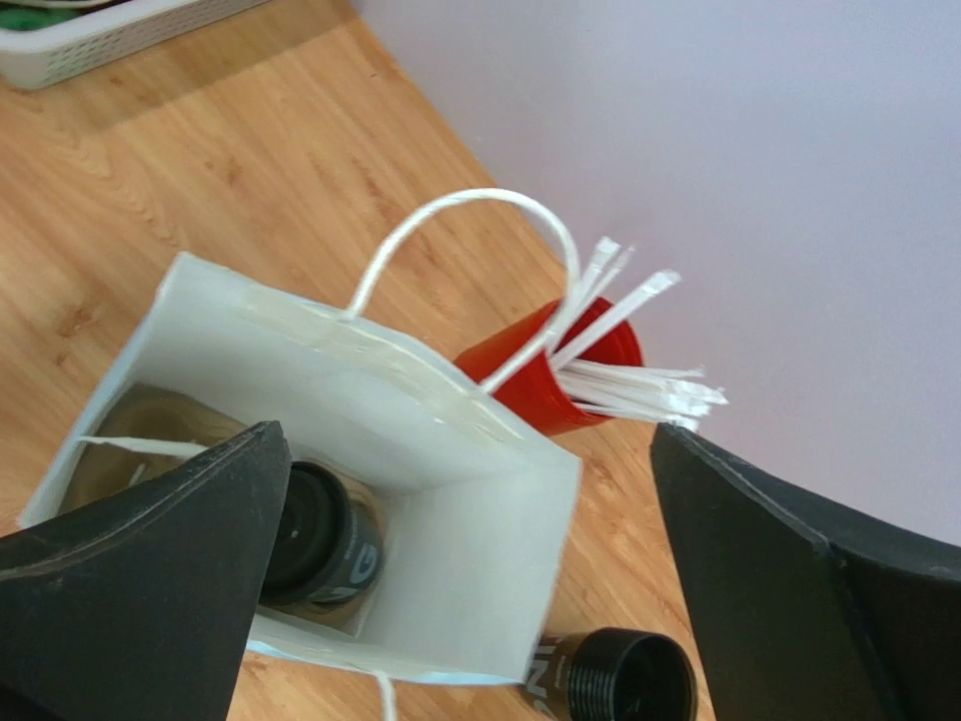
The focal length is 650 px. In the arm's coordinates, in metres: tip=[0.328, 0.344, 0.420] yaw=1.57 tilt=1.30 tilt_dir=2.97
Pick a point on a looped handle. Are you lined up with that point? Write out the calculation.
Looped handle: at (538, 343)
Where the gripper would land, going straight down: (196, 551)
Offset right in the image ≈ 0.201 m
Offset up in the image ≈ 0.149 m
Image right, in the arm's axes = (cos(yaw), sin(yaw)) = (cos(1.57), sin(1.57)) = (0.001, 1.000)
Image up, in the arm's axes = (-sin(yaw), cos(yaw)) = (-1.000, 0.001)
Move = offset right × image right + offset up × image up = 0.201 × (0.001, 1.000) + 0.149 × (-1.000, 0.001) = (-0.149, 0.201) m
Goal = tip + move = (0.328, 0.344) + (-0.149, 0.201) = (0.179, 0.545) m
Length of the move = √((-0.149)² + 0.201²) = 0.250 m
Lined up (within 0.02 m)? 0.250 ≥ 0.02, so no
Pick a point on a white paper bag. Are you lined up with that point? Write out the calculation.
White paper bag: at (270, 356)
Where the gripper would land, going straight down: (196, 551)
Offset right in the image ≈ -0.003 m
Offset up in the image ≈ 0.087 m
Image right, in the arm's axes = (cos(yaw), sin(yaw)) = (cos(1.57), sin(1.57)) = (0.001, 1.000)
Image up, in the arm's axes = (-sin(yaw), cos(yaw)) = (-1.000, 0.001)
Move = offset right × image right + offset up × image up = -0.003 × (0.001, 1.000) + 0.087 × (-1.000, 0.001) = (-0.087, -0.003) m
Goal = tip + move = (0.328, 0.344) + (-0.087, -0.003) = (0.241, 0.341) m
Length of the move = √((-0.087)² + (-0.003)²) = 0.087 m
Lined up (within 0.02 m)? 0.087 ≥ 0.02, so no
